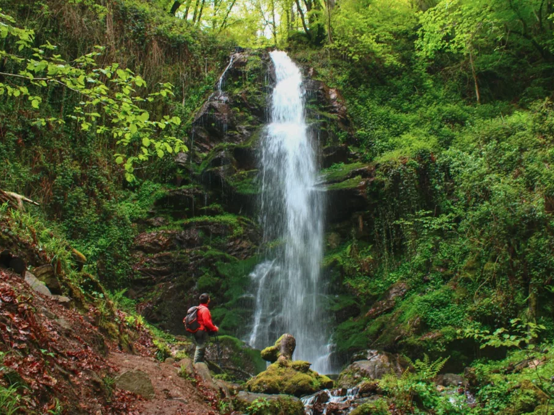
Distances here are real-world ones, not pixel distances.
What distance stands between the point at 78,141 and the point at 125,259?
4.42 meters

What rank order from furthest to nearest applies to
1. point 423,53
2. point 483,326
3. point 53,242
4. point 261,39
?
point 261,39 > point 423,53 > point 483,326 > point 53,242

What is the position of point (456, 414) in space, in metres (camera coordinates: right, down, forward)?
(2.15, 2.47, 4.76)

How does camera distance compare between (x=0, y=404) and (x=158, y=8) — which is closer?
(x=0, y=404)

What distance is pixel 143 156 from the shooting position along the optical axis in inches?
168

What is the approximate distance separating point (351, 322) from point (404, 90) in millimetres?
11319

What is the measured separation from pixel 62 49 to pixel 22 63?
1803mm

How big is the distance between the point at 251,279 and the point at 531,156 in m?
7.88

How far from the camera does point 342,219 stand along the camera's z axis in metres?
12.6

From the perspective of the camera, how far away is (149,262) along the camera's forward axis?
463 inches

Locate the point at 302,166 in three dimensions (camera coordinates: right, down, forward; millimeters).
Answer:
(883, -1422, 13879)

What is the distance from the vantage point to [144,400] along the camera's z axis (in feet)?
13.8

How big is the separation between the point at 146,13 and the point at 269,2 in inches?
308

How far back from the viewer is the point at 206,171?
44.7 ft

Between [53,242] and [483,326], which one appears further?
[483,326]

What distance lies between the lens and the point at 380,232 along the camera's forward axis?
465 inches

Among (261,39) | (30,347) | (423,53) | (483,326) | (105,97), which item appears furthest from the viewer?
(261,39)

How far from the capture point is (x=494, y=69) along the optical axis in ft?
54.2

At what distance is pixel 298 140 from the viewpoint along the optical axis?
14.3m

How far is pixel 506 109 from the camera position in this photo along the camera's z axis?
48.5 ft

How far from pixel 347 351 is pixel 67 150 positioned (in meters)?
10.1

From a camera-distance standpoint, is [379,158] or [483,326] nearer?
[483,326]

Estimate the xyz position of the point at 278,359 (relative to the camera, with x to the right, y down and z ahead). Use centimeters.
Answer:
(3, 287, 755)
